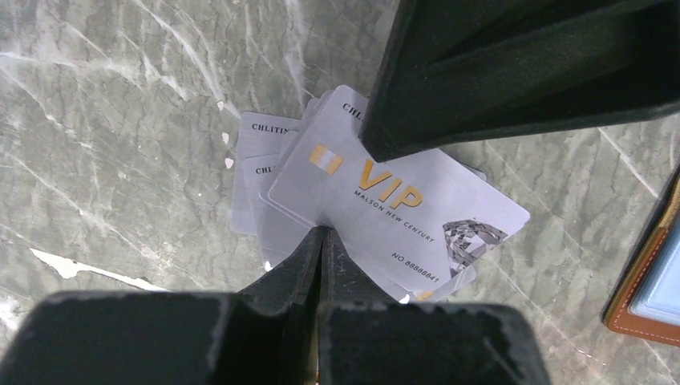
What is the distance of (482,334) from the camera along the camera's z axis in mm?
31

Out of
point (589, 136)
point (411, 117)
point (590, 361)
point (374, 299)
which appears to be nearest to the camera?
point (374, 299)

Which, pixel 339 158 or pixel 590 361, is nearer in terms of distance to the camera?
pixel 339 158

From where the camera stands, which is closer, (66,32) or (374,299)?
(374,299)

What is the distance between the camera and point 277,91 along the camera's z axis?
5.62 inches

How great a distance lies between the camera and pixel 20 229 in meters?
0.15

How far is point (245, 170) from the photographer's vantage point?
0.15m

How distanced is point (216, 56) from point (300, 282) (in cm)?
10.1

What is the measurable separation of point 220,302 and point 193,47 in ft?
0.44

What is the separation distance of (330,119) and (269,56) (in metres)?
0.04

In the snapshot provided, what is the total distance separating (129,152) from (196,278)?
63mm

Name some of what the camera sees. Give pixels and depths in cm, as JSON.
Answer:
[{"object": "silver-grey VIP credit card", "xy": [401, 200], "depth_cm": 14.7}]

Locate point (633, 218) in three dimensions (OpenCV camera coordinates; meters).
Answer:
(0.142, 0.012, 0.166)

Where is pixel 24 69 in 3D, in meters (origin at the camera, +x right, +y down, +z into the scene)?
(-0.125, -0.050, 0.136)

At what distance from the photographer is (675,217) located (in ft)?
0.53

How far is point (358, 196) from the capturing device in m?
0.15

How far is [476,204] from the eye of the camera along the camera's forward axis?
147 mm

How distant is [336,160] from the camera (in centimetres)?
14.3
